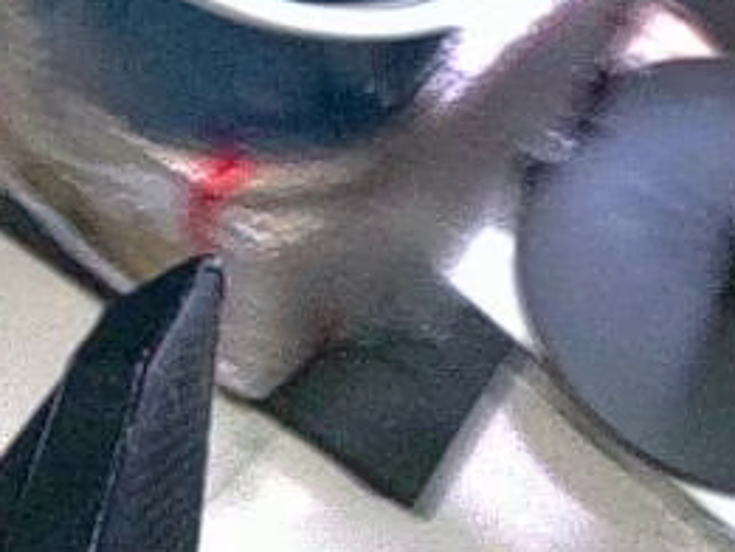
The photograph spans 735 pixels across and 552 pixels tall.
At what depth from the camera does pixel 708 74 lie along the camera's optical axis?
0.862m

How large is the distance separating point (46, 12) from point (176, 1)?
136mm

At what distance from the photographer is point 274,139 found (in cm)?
51.3

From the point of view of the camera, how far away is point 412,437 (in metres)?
0.760

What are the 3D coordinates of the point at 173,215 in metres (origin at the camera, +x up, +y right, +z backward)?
(0.030, -0.096, -0.565)

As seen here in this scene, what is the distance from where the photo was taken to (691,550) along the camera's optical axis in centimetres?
78.7

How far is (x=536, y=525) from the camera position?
778 millimetres

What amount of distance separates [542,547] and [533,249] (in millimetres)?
198

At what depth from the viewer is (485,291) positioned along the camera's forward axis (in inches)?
31.83

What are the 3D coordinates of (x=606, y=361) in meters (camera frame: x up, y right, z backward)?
(-0.056, 0.160, -0.775)

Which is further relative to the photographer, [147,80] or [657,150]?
[657,150]

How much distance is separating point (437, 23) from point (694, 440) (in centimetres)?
46.3

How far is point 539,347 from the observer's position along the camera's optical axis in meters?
0.784

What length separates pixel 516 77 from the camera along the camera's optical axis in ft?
2.031

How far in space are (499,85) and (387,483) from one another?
0.925 feet

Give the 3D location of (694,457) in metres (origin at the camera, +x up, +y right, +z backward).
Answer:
(-0.117, 0.212, -0.757)

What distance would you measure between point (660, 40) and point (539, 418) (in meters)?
0.313

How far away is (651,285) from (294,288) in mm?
316

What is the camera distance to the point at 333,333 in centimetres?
71.5
